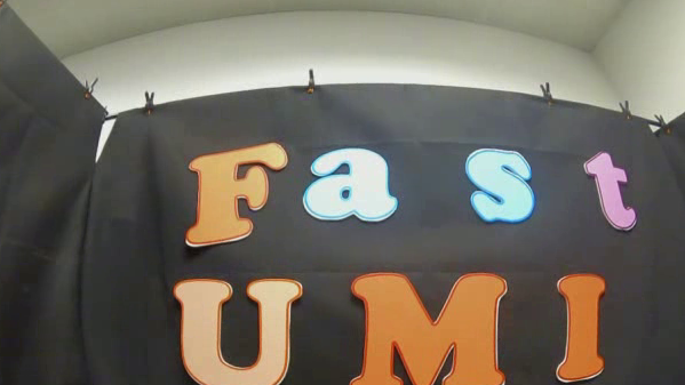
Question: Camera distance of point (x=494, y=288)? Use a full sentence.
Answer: In camera coordinates, point (x=494, y=288) has a depth of 79.5 cm.

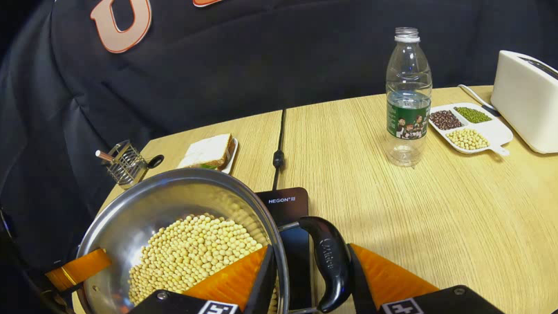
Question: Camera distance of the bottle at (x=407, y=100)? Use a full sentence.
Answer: In camera coordinates, the bottle at (x=407, y=100) has a depth of 23.4 cm.

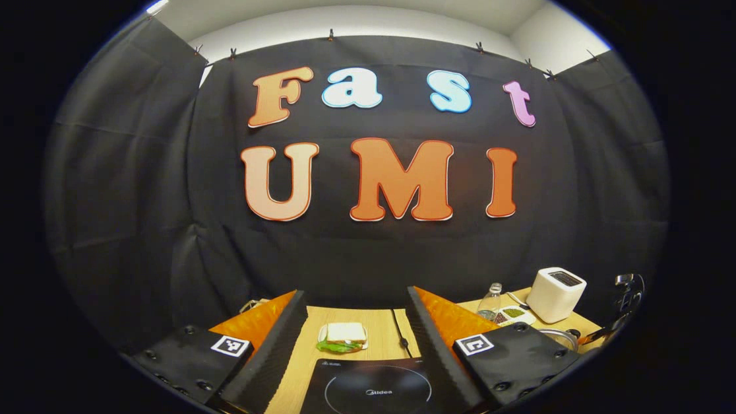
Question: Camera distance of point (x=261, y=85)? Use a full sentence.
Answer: In camera coordinates, point (x=261, y=85) has a depth of 75.4 cm.

